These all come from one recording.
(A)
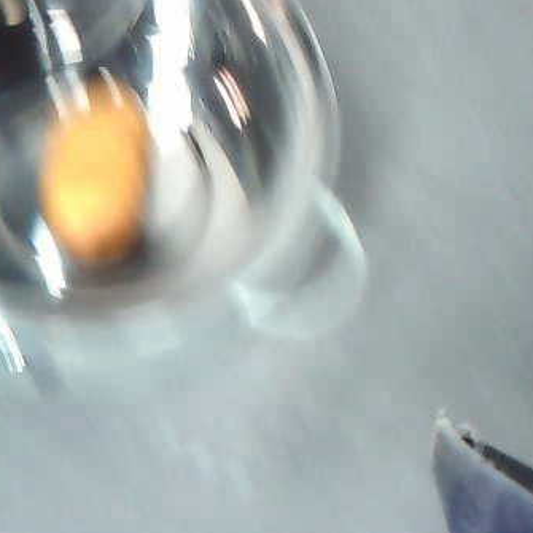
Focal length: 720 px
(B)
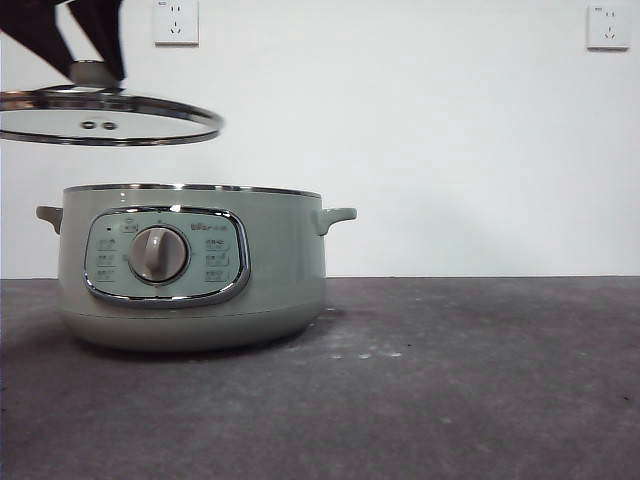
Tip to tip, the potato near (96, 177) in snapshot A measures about one hundred fourteen millimetres.
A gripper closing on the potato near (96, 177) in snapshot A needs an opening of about sixty millimetres.
